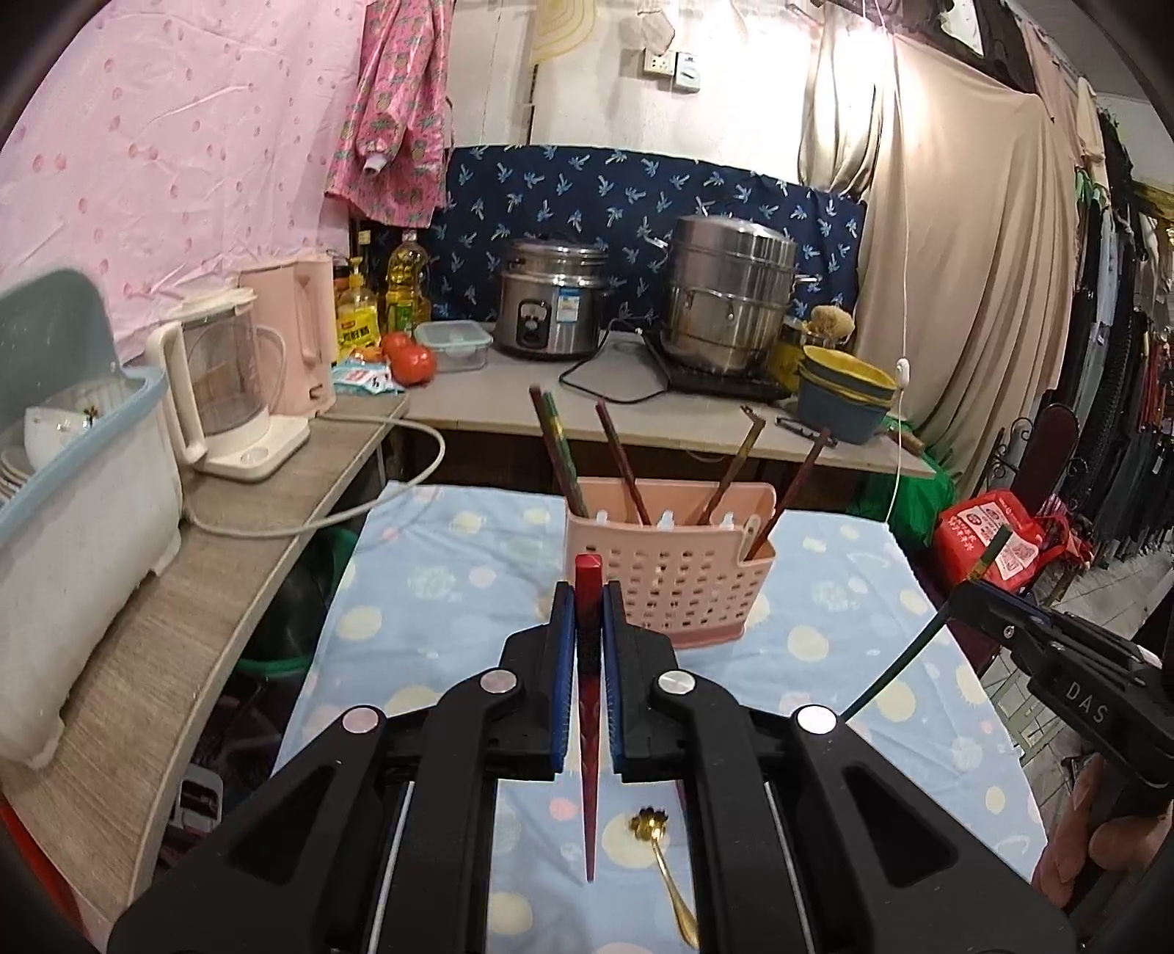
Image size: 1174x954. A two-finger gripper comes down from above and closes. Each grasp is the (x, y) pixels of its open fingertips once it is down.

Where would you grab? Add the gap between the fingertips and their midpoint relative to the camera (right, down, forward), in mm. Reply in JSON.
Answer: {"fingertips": [[641, 854], [656, 789]], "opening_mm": 56, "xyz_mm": [44, 249, 254]}

